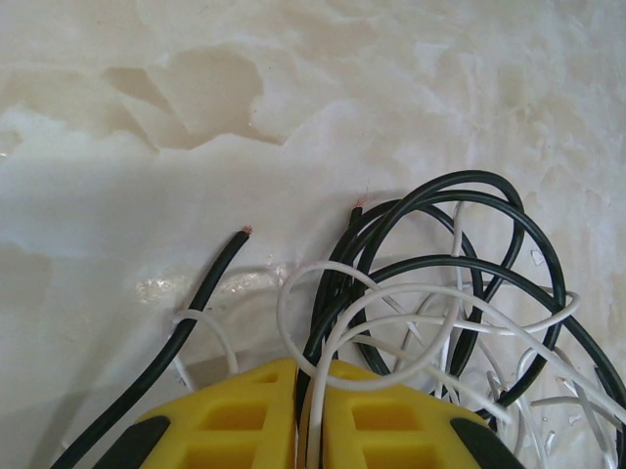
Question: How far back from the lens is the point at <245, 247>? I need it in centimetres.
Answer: 10.1

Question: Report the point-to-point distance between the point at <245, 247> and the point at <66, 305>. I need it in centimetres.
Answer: 4.2

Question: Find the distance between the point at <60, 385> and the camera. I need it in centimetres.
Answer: 7.7

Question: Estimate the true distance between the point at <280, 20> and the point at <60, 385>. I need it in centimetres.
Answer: 11.0

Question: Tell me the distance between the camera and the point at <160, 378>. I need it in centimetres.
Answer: 8.7

